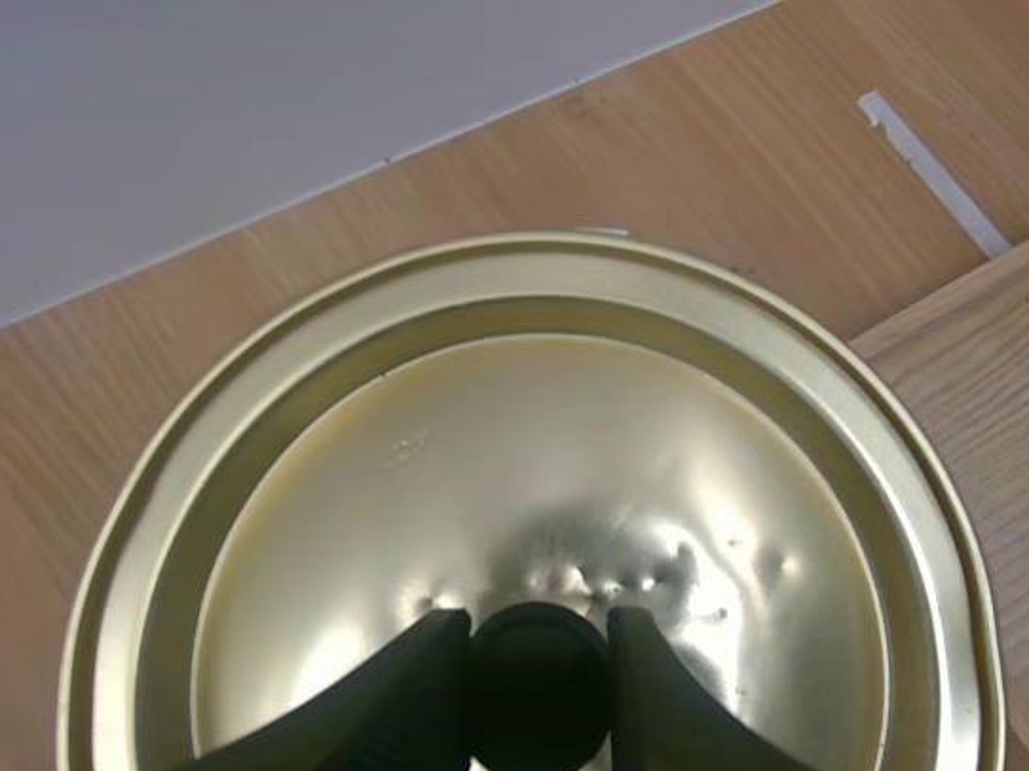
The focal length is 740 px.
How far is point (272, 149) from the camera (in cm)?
26.4
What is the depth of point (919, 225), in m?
0.29
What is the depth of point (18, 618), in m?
0.21
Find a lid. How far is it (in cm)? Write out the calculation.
Pixel: (591, 426)
Opposite edges: (123, 499), (987, 579)
Size in the image = sqrt((987 - 123)^2 + (579 - 499)^2) = 868 px
Actual size: about 16.4 cm
Distance = focal length * actual size / size in the image = 740 * 16.4 / 868 = 14.0 cm
